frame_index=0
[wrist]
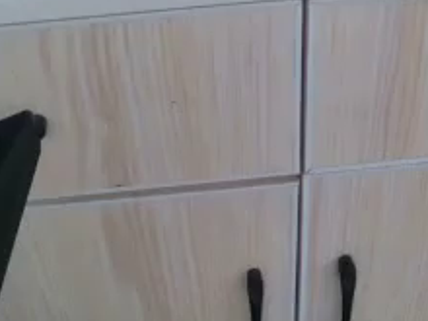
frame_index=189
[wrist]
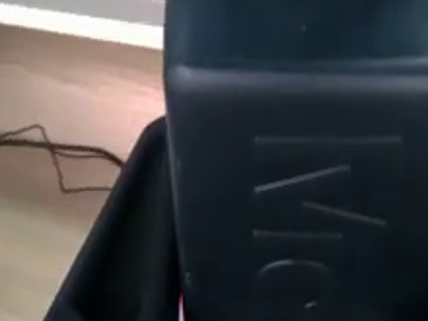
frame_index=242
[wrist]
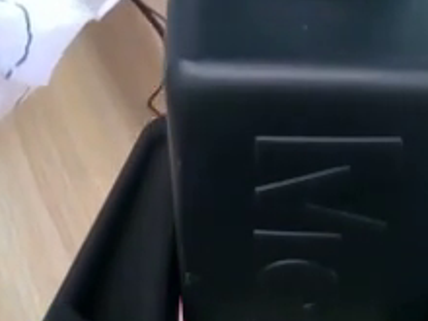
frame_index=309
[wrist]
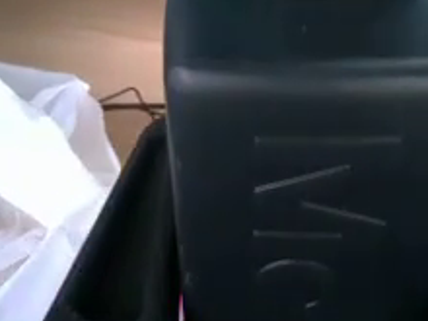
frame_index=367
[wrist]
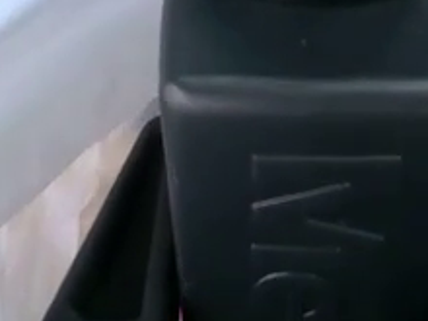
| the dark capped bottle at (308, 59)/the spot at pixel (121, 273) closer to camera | dark capped bottle at (308, 59) |
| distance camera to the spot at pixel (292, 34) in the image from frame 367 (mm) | 67 |
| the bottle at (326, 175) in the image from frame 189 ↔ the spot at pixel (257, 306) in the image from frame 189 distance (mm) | 23 |
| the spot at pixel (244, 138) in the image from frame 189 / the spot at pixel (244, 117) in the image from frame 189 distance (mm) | 3 |
